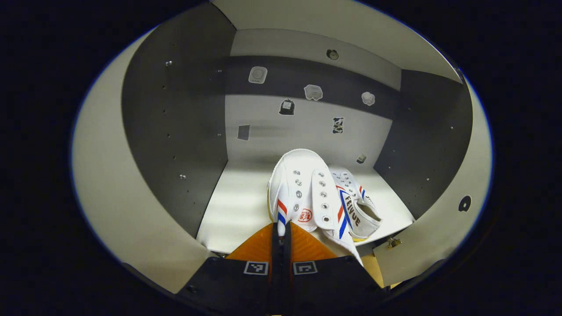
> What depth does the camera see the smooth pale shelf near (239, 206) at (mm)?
259 millimeters
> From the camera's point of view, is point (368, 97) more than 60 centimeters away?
No
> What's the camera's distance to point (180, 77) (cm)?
11.0 centimeters
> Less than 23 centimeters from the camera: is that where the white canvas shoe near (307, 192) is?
Yes
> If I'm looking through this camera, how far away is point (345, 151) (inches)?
15.9 inches
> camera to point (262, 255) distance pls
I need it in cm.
7.4 centimeters
